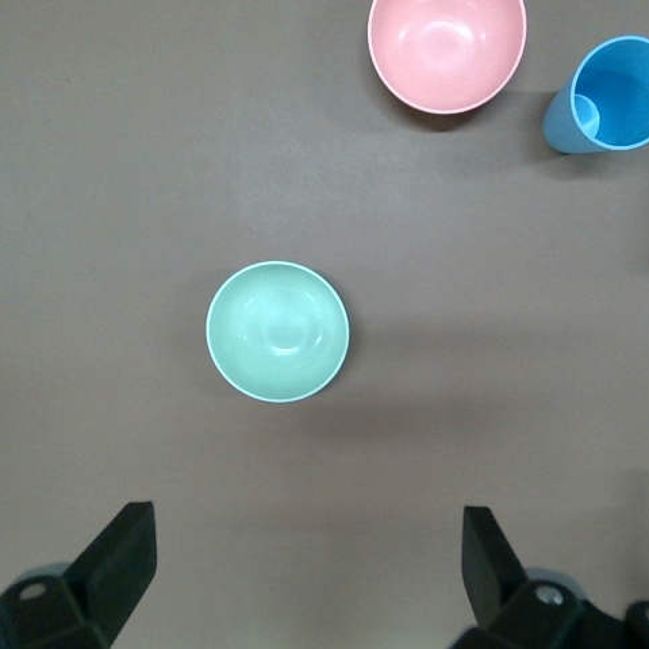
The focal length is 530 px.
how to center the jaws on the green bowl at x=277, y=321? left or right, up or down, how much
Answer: 6 cm left, 2 cm up
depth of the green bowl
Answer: 54 cm
